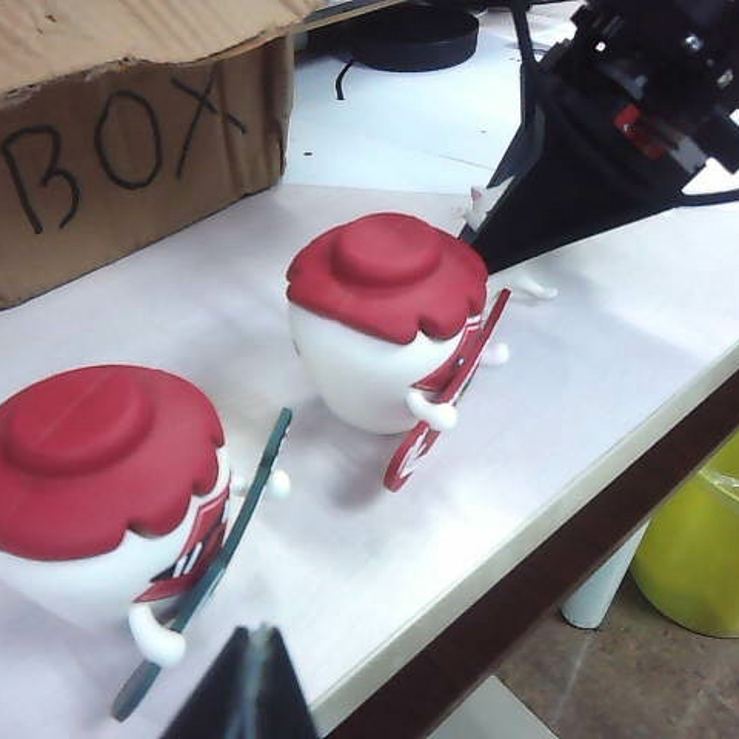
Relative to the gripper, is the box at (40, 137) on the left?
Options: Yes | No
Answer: Yes
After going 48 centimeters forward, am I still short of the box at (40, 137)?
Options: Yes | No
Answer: No
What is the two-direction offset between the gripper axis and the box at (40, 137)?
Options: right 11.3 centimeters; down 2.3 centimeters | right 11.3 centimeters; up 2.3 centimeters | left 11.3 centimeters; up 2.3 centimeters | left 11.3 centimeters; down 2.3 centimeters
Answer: left 11.3 centimeters; up 2.3 centimeters
